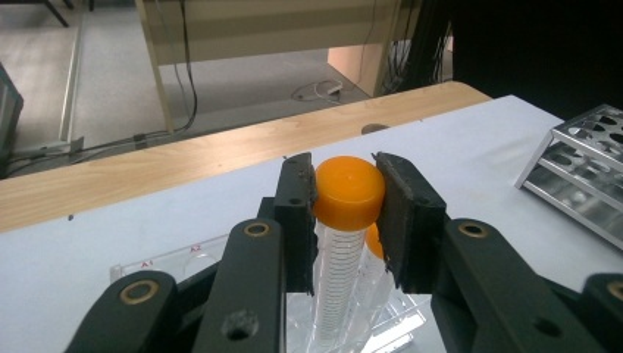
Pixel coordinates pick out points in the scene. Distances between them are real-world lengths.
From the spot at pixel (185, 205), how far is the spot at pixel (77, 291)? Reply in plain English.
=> Measured in 3D, the distance from the spot at pixel (185, 205) to the spot at pixel (77, 291) is 9.9 cm.
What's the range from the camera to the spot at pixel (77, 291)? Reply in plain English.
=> In this image, the depth of the spot at pixel (77, 291) is roughly 21.8 cm.
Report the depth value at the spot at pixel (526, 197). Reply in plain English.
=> The depth of the spot at pixel (526, 197) is 32.2 cm.
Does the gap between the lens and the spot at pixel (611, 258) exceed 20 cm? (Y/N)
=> Y
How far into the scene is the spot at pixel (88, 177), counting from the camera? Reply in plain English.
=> The camera sees the spot at pixel (88, 177) at a depth of 33.0 cm.
